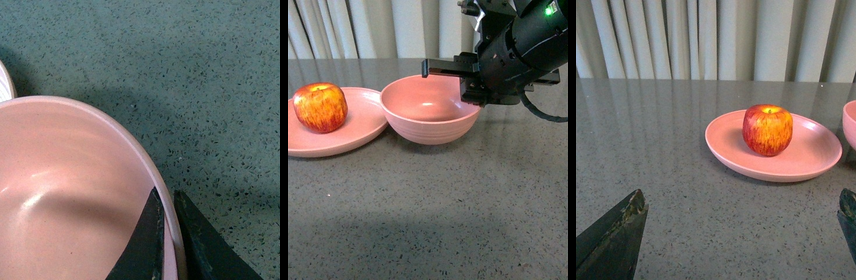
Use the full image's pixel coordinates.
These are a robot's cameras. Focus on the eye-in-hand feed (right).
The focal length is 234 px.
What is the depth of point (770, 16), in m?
0.629
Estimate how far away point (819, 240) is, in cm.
21.8
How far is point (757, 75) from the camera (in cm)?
72.8
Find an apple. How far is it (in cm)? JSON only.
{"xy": [768, 130], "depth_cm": 29.9}
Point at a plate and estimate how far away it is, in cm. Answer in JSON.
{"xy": [805, 160], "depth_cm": 32.9}
